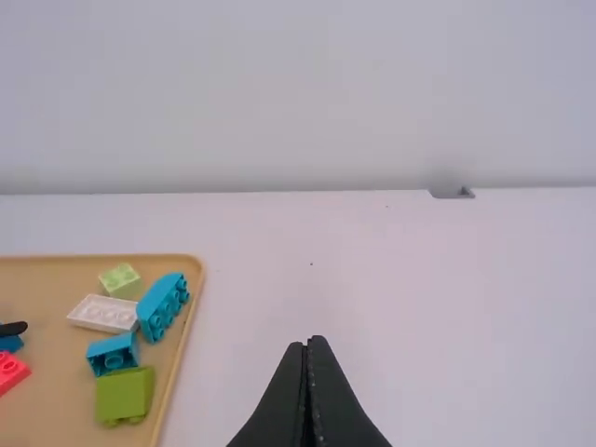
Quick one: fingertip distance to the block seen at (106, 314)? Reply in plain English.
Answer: Approximately 30.2 cm.
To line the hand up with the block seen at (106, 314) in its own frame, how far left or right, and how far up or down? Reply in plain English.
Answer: It's 18.3 cm left and 14.5 cm down in the gripper's frame.
